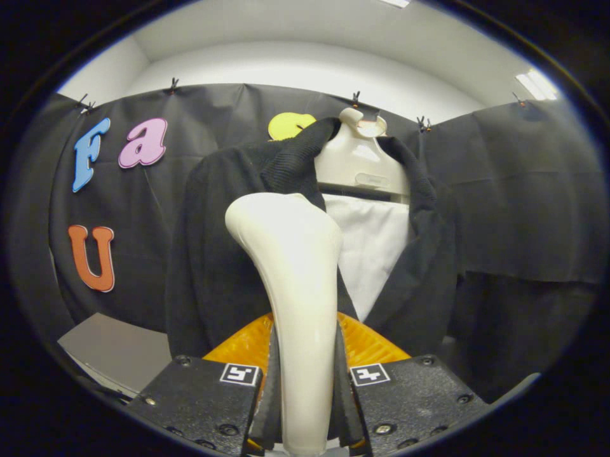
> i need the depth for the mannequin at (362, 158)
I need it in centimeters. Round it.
Somewhere near 23 cm.
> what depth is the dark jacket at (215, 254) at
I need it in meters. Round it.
Estimated at 0.17 m.
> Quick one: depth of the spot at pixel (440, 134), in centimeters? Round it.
The camera is 66 cm from the spot at pixel (440, 134).
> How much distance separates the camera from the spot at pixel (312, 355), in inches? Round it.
3 in, roughly.
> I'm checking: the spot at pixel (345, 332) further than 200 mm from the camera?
No.
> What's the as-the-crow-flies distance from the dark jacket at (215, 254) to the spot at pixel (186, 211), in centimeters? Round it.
Around 6 cm, point to point.
